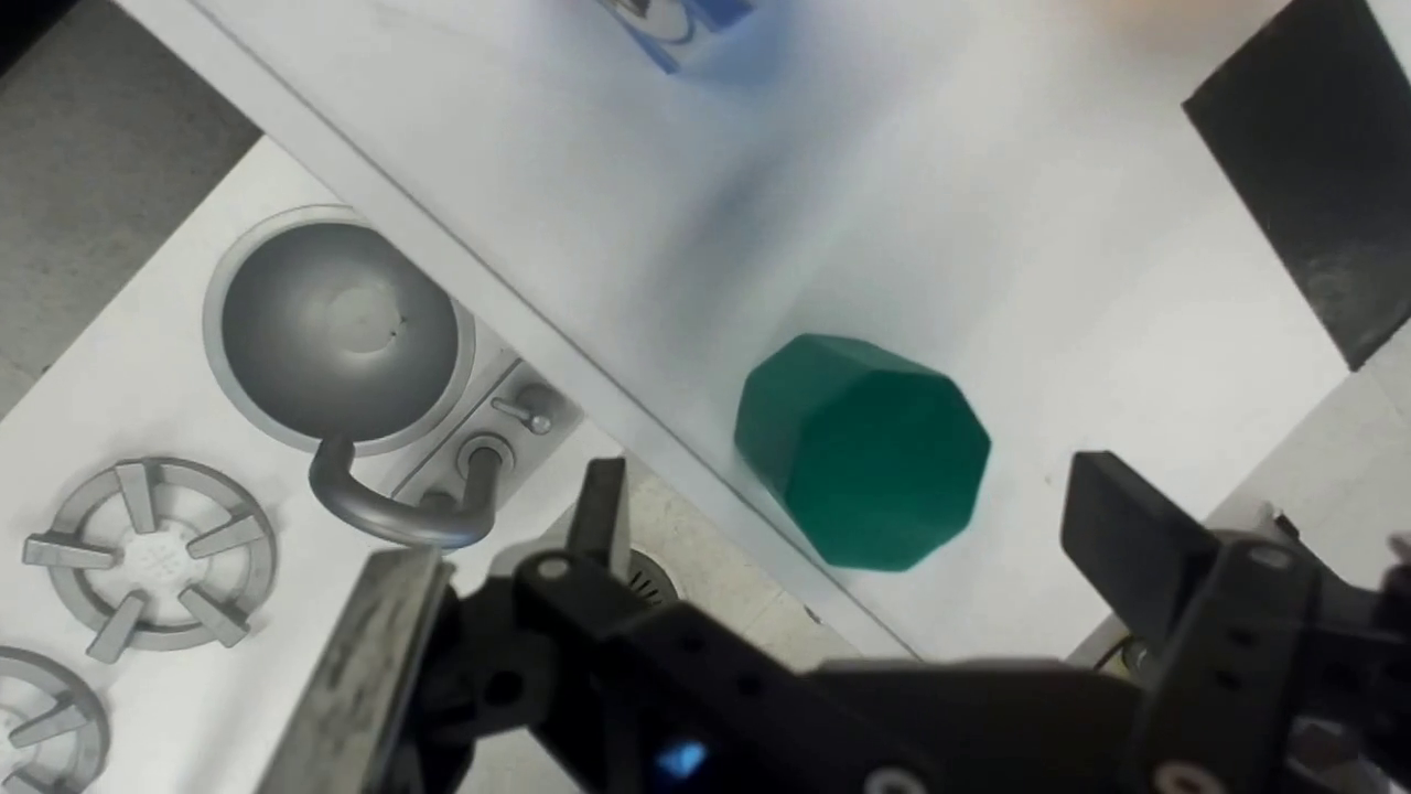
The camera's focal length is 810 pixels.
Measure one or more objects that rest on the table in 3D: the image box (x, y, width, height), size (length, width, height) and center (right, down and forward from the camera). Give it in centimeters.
1. green octagonal block: [734, 334, 257, 237]; [3.8, 3.6, 4.2]; [2.8, 0.8, 16.2] cm

